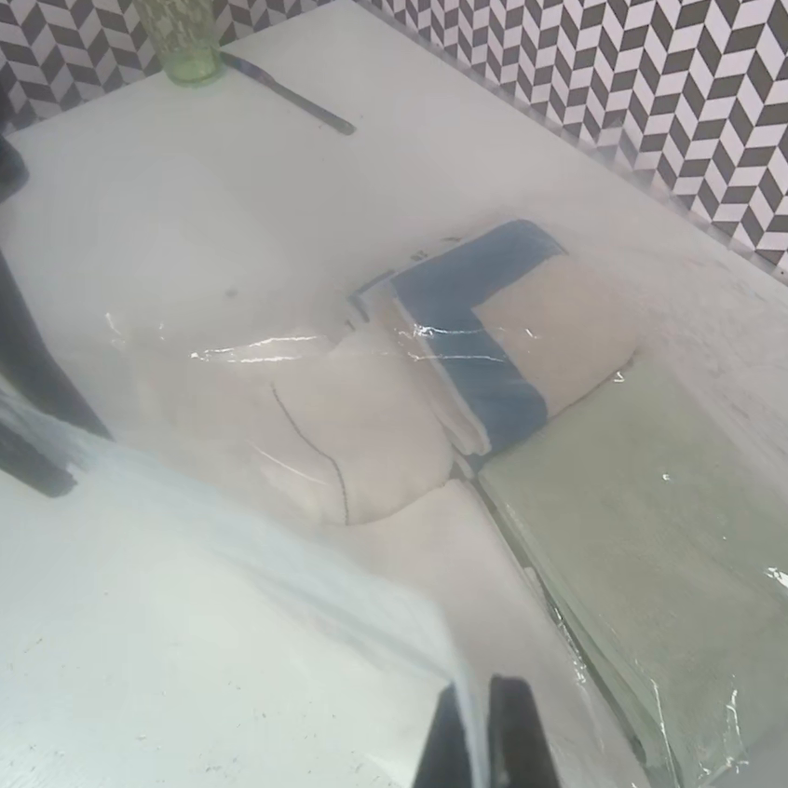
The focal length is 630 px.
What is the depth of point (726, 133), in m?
0.543
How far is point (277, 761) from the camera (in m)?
0.339
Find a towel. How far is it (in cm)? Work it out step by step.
Location: (515, 333)
Edges: (450, 249), (561, 410)
Apparent span = √((561 - 450)² + (410 - 249)²) = 196 px
True span ≈ 16.8 cm
Depth = focal length × true span / apparent span = 630 × 16.8 / 196 = 54.0 cm
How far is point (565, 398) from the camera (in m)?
0.476
